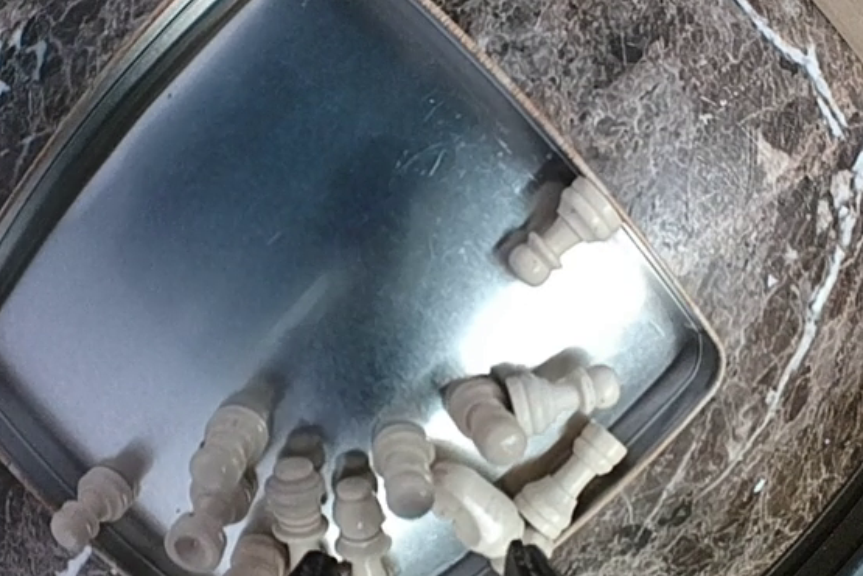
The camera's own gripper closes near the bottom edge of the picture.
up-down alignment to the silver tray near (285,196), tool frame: 5.6 cm up
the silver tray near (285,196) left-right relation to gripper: left
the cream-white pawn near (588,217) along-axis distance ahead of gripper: 4.8 cm
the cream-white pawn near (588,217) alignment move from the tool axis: 3.7 cm to the right / 5.5 cm up
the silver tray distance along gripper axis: 6.2 cm
